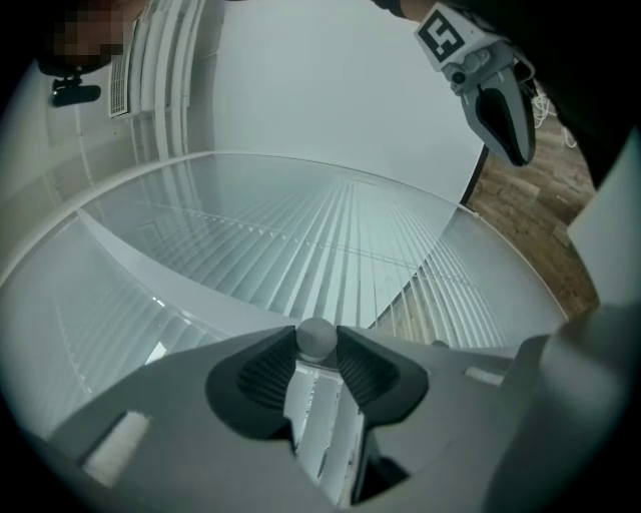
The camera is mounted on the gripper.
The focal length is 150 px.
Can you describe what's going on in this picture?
A fisheye view looks past a pair of dark ridged gripper fingers toward a large, pale, shiny panel with reflections of vertical slats. Another gray and black gripper with a square black-and-white marker is at the upper right, near a person's dark sleeve. There is a plain white surface behind, and wood-look flooring on the right.
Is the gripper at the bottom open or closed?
Nearly closed, with a small gap
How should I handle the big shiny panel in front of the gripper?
Move it slowly and touch it gently so the glossy surface doesn't get scratched.
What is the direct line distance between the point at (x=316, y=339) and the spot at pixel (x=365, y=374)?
4.3 cm
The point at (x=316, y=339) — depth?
10.5 cm
